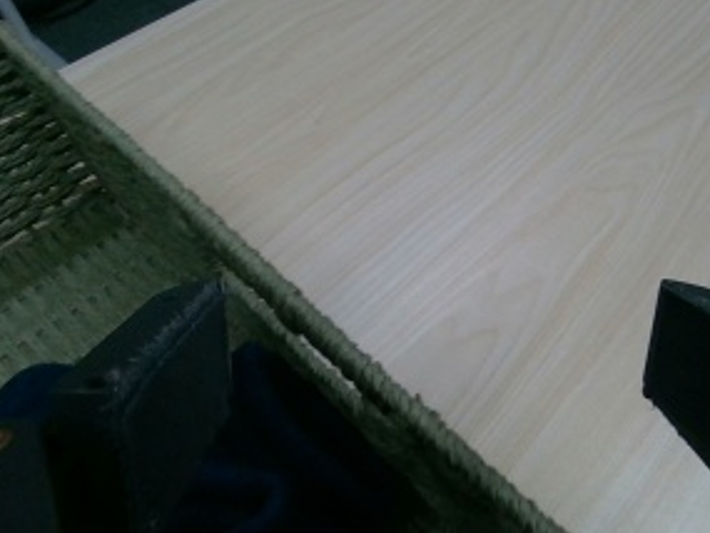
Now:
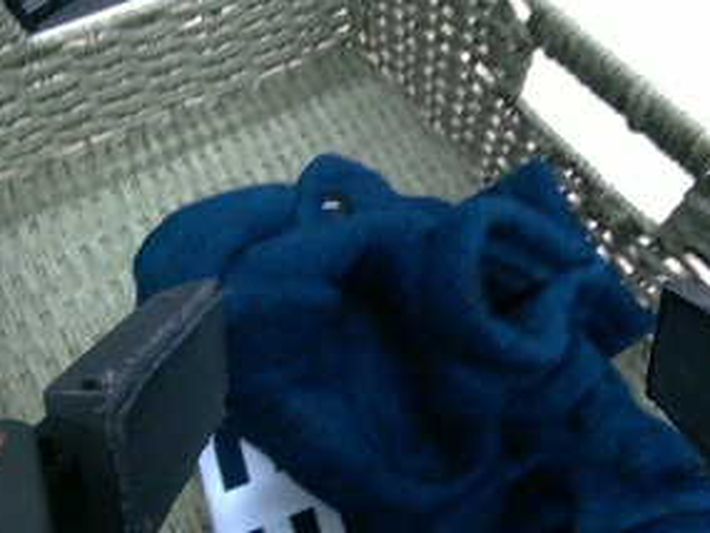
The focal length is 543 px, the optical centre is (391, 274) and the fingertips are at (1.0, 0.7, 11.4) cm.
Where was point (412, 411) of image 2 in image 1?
out of view
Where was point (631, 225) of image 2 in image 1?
[343, 405]
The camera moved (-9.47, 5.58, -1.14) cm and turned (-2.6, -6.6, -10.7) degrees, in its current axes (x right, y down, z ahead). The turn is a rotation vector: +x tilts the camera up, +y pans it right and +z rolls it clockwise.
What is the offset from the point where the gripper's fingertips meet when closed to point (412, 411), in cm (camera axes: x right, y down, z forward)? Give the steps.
Same point in image 1: out of view, so can't triangulate
Depth by eye ~ 17.5 cm
Right of the camera = (x - centre x) * depth / focal length = (412 - 391) * 17.5 / 543 = 0.7 cm
Down from the camera = (y - centre y) * depth / focal length = (411 - 274) * 17.5 / 543 = 4.4 cm
Offset = (right, down, depth) - fingertips = (0.7, 4.4, 17.5) - (1.0, 0.7, 11.4) = (-0.3, 3.7, 6.1) cm
Between the fingers? no
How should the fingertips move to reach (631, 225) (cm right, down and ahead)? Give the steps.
Same point in image 1: (343, 405)
Lens distortion: small
Without the rotation = (343, 405) rotated by (2.6, 6.6, 10.7) degrees = (385, 373)
Parallax in x = 385 - 631 = -246 px
Pixels from centre = 385 - 391 = -6 px
Depth = (focal length * move right - pixels from centre * move ahead) / parallax = (543 * (-9.47) - (-6) * (-1.14)) / (-246) = (-5142.21 - 6.84) / (-246) = -5149.05 / (-246) = 20.9 cm
Right of the camera = (x - centre x) * depth / focal length = (631 - 391) * 20.9 / 543 = 9.2 cm
Down from the camera = (y - centre y) * depth / focal length = (225 - 274) * 20.9 / 543 = -1.9 cm
Offset = (right, down, depth) - fingertips = (9.2, -1.9, 20.9) - (1.0, 0.7, 11.4) = (8.2, -2.6, 9.5) cm
Between the fingers? no
